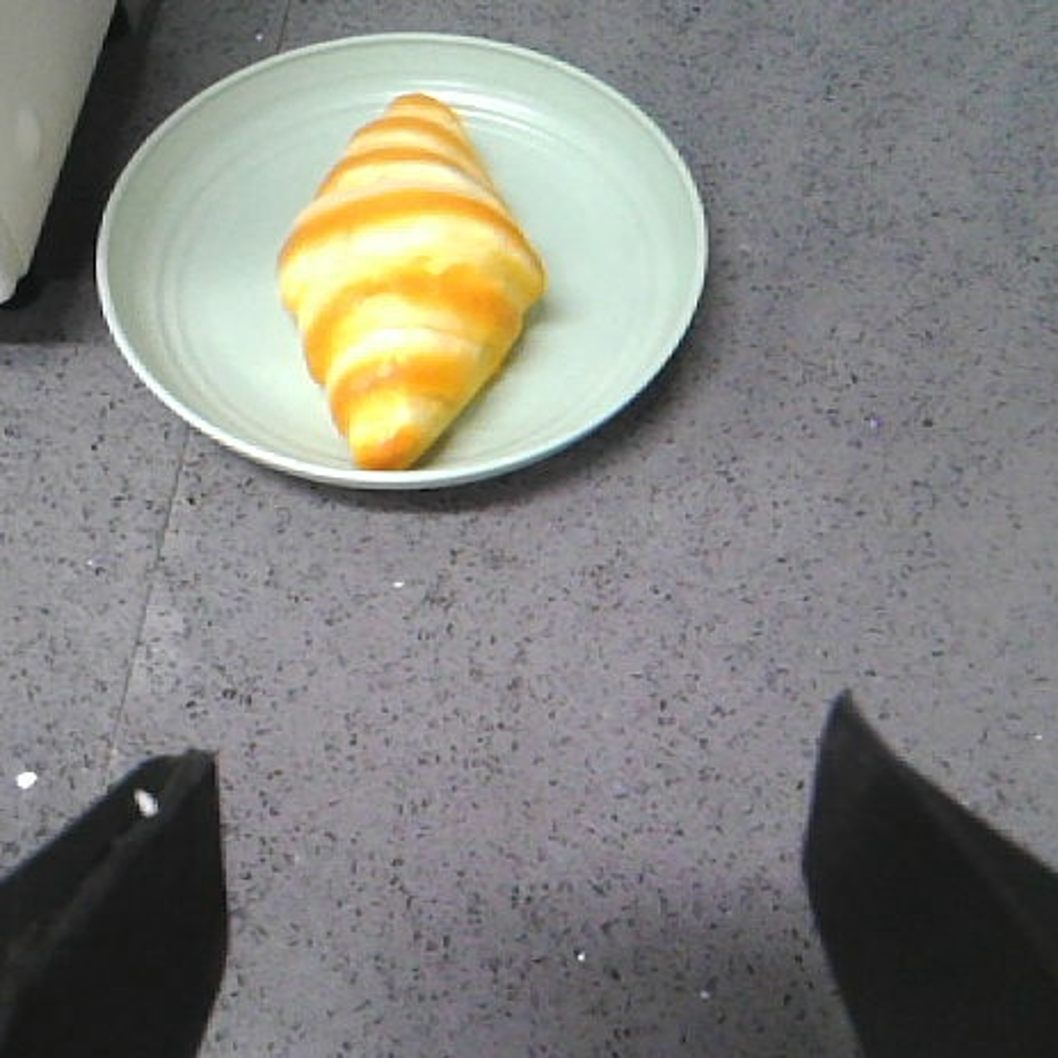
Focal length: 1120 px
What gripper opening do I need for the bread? The bread has a width of 7.4 cm.
